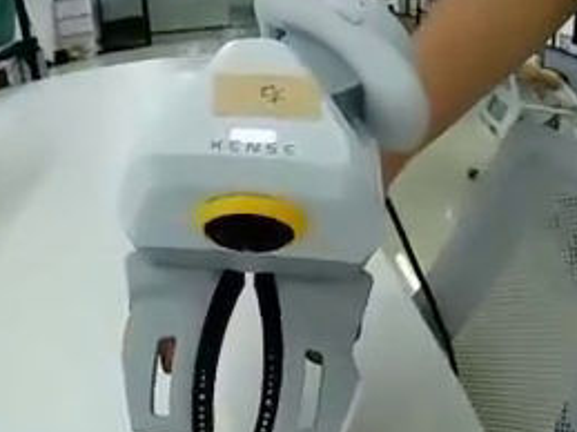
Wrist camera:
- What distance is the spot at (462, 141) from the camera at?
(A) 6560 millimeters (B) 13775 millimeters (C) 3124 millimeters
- (C)
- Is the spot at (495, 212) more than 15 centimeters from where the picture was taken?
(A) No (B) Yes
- (B)
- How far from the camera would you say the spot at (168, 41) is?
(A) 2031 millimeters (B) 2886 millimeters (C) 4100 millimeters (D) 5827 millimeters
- (D)
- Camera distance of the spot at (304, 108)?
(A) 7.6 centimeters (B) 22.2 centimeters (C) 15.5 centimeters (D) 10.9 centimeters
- (D)
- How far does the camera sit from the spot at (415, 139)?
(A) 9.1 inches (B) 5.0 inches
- (B)
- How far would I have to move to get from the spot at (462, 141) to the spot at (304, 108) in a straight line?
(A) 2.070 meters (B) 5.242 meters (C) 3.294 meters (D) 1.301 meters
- (C)
